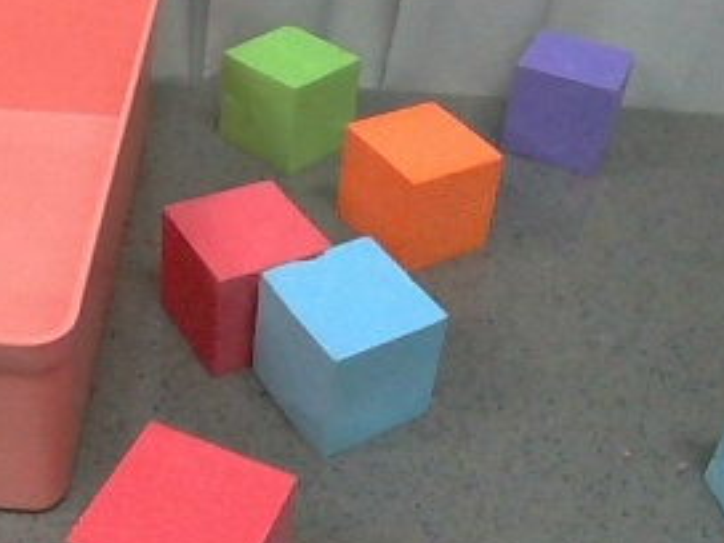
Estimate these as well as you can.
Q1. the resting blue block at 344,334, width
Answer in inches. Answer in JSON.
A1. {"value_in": 3.3}

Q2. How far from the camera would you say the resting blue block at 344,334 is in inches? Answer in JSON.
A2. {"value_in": 16.8}

